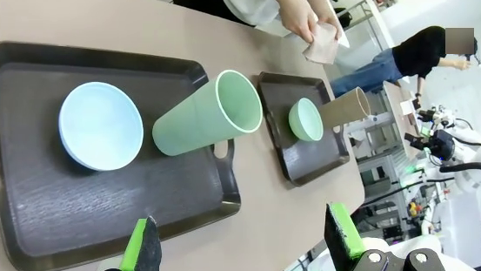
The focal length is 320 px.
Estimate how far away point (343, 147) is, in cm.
102.1
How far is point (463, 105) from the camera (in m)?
3.105
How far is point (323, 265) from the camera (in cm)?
91.3
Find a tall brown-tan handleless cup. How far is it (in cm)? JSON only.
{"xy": [351, 107], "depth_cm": 78.5}
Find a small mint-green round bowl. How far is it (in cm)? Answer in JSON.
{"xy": [305, 121], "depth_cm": 79.3}
